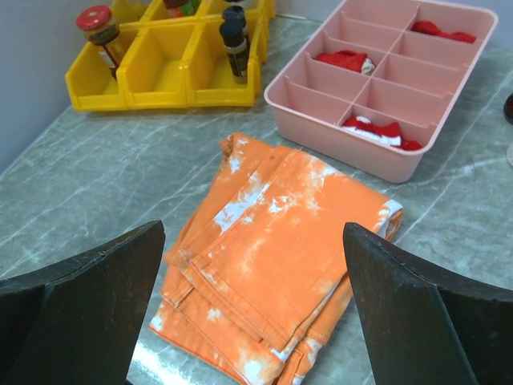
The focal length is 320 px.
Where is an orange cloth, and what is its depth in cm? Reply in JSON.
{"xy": [255, 290], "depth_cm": 36.7}
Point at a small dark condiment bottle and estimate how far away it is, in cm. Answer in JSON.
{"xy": [232, 28], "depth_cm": 51.9}
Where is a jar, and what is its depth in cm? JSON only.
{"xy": [97, 23], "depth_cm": 55.0}
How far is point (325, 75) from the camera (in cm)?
50.6
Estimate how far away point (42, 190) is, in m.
0.554
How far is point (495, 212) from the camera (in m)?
0.396
